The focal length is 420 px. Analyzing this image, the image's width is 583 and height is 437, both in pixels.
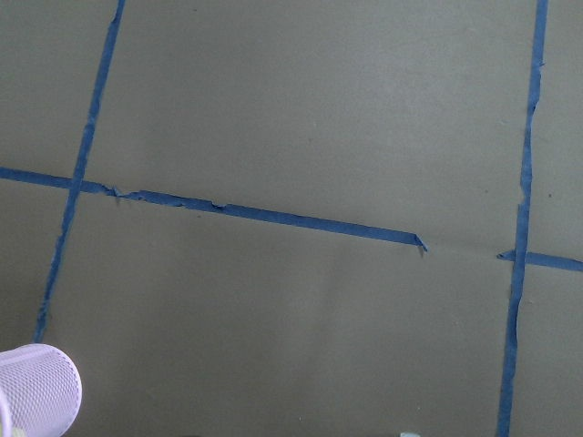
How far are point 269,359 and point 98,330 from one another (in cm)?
14.8

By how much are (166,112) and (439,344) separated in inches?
12.48

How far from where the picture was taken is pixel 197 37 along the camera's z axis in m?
0.40

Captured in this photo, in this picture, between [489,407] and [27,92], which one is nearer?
[489,407]

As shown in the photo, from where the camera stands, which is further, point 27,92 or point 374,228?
point 27,92

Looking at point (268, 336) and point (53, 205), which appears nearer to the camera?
point (268, 336)

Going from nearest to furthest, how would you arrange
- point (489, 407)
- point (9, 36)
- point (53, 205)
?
point (489, 407), point (53, 205), point (9, 36)

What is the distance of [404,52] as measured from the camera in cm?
39.3

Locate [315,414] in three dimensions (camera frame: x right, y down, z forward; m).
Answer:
(0.019, 0.162, 0.346)

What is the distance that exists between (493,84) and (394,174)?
12.6cm

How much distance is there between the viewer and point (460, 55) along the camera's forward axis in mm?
391

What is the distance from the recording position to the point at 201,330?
0.36 metres

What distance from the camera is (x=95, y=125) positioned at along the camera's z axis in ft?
1.28

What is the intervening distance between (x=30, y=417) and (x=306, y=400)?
0.662 ft

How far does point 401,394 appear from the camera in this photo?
346mm

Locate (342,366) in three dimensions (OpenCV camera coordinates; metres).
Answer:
(0.041, 0.125, 0.351)

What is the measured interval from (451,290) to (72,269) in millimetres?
329

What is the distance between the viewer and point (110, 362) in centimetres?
35.7

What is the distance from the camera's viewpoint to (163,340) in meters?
0.36

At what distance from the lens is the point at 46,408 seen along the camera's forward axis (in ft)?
1.01

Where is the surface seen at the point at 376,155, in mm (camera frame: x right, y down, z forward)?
(75, -56, 378)

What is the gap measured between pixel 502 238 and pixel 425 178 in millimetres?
82

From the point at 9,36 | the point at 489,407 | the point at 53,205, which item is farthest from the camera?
the point at 9,36
